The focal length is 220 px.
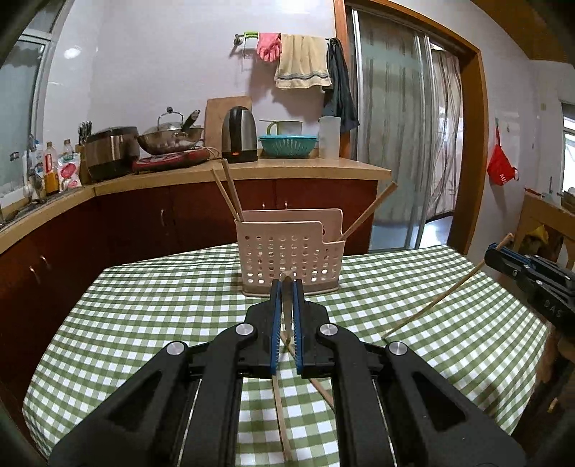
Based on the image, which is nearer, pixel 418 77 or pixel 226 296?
pixel 226 296

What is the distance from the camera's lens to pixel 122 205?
2.169 feet

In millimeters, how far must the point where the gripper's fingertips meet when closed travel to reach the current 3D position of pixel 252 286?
274

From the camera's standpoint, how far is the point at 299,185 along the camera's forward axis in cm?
72.1

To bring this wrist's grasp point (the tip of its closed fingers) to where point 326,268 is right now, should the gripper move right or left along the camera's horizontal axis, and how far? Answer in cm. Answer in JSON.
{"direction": "right", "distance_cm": 7.0}

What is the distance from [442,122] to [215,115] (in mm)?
1875

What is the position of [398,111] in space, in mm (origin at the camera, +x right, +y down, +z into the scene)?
(876, -947, 1402)

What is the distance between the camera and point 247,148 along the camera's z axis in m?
0.82

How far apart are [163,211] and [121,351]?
55.9 centimetres

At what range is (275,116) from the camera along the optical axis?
44.31 inches

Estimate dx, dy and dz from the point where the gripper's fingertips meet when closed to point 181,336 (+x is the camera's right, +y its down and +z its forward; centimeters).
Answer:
(-16.6, 12.9, 16.1)

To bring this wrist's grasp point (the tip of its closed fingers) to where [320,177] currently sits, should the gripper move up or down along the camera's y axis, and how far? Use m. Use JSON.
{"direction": "up", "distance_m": 0.211}

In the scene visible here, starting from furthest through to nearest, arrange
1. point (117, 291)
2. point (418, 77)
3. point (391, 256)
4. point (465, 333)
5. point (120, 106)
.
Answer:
1. point (418, 77)
2. point (120, 106)
3. point (391, 256)
4. point (117, 291)
5. point (465, 333)

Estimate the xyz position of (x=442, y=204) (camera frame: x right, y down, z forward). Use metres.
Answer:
(1.539, -0.274, 1.789)

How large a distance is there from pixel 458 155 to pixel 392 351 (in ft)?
7.79

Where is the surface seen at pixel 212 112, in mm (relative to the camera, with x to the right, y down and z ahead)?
(-410, -659, 1044)

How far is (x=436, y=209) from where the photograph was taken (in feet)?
5.89

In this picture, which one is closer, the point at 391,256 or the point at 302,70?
the point at 391,256

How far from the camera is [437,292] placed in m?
0.38

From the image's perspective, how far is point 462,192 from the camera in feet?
5.46

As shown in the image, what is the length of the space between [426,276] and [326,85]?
1038 millimetres

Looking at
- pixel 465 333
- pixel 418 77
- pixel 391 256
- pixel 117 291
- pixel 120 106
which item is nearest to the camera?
pixel 465 333

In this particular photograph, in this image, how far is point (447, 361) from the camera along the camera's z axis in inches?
8.77

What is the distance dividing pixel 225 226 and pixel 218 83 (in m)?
0.89

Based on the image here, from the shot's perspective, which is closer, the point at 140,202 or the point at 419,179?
the point at 140,202

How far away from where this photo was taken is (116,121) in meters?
0.97

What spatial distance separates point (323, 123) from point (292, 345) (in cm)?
98.8
